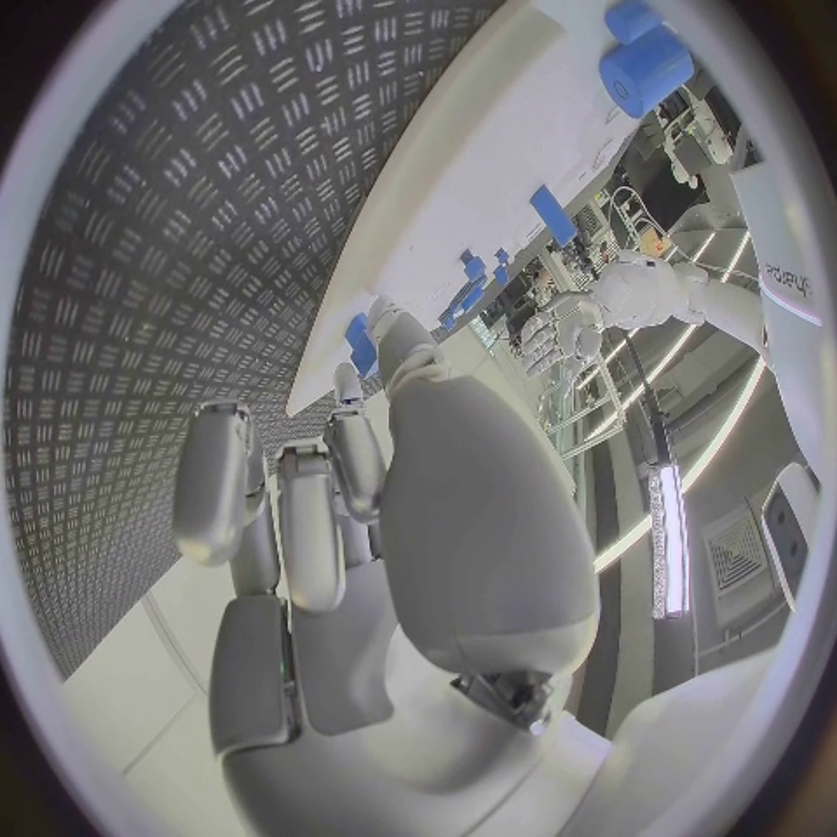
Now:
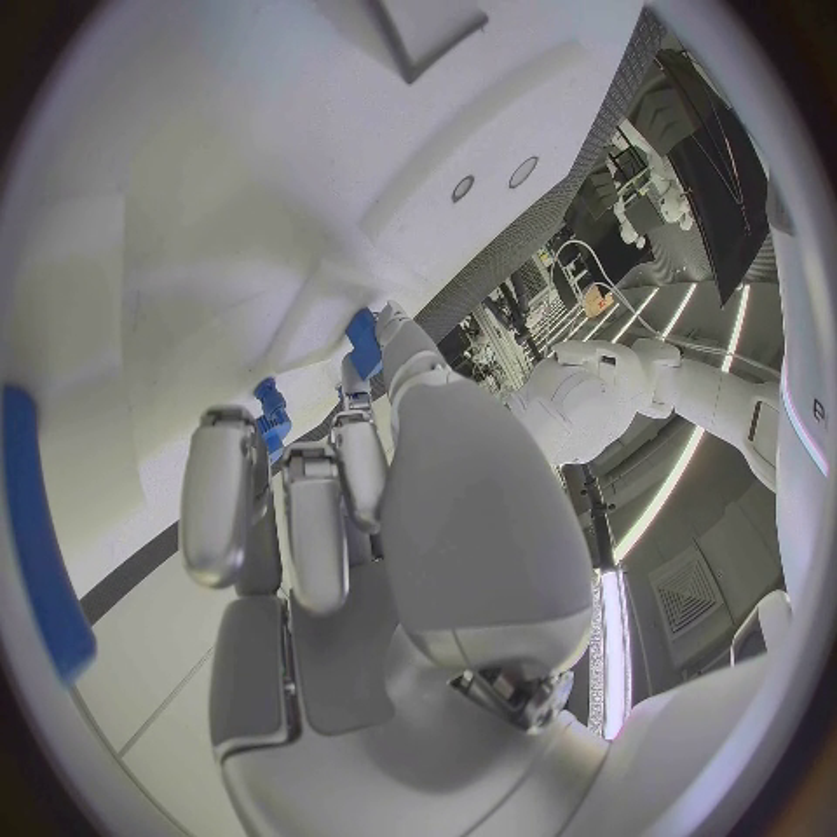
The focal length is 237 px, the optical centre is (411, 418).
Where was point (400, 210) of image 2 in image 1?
[563, 182]
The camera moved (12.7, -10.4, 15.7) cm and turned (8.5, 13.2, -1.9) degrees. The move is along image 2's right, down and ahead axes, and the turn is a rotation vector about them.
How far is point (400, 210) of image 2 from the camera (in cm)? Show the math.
In image 1: (563, 182)
Lens distortion: too large to triangulate
Depth ≈ 7.9 cm
